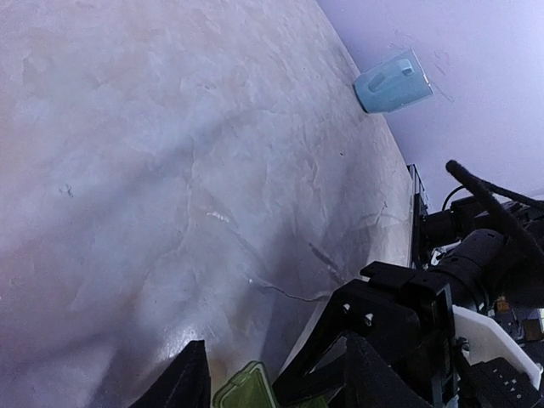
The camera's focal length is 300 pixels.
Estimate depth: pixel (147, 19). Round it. 15 cm
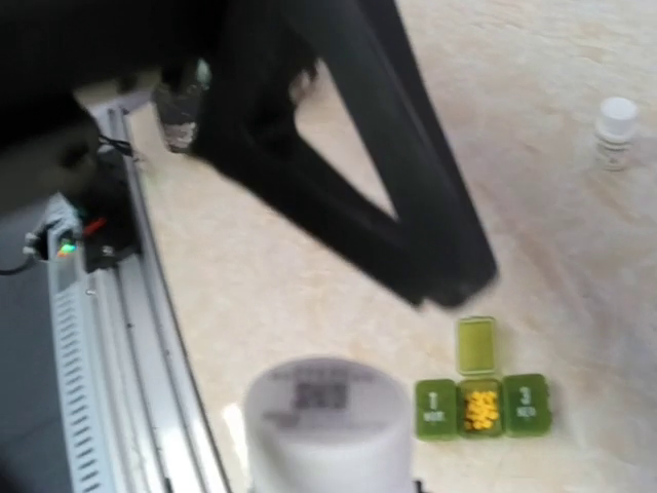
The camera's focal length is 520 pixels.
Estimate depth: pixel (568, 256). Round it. 39 cm
